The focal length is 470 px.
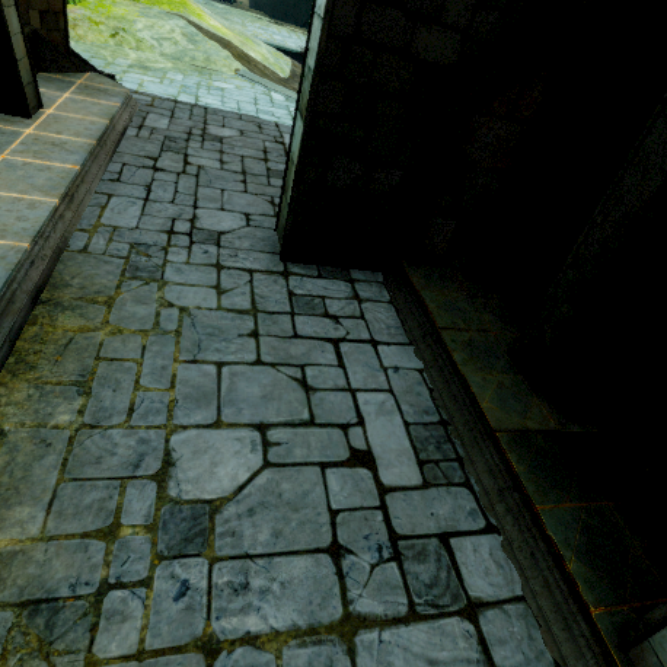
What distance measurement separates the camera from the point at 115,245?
19.9 feet

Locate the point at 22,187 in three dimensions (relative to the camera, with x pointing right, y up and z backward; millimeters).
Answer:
(-3960, 1877, -6095)

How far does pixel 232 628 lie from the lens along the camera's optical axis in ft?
10.1

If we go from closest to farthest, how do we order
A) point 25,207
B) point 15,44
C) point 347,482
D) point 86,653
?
point 86,653, point 347,482, point 25,207, point 15,44

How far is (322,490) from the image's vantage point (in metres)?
3.98

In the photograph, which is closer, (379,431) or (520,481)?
(520,481)

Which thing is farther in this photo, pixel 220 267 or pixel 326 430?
pixel 220 267

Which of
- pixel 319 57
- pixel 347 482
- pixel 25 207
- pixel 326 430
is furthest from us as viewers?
pixel 25 207

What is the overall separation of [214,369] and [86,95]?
7.79m

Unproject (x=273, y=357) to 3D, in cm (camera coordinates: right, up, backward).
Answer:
(-64, -26, -510)

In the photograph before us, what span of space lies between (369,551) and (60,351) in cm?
333

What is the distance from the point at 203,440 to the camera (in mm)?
4097

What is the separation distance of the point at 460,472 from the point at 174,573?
260 centimetres

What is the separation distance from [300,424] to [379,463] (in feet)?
2.69

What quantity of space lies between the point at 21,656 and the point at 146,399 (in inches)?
77.2

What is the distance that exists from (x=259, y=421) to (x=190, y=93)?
11021 millimetres

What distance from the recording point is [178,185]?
7830mm

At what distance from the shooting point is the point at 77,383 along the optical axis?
4.28m

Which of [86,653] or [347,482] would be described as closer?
[86,653]

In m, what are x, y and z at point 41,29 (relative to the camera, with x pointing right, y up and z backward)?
(-5.84, 6.10, -9.43)

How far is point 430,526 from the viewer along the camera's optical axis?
3.93 m

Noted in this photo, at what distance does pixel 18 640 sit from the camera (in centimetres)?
282

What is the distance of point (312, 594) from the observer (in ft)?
10.9
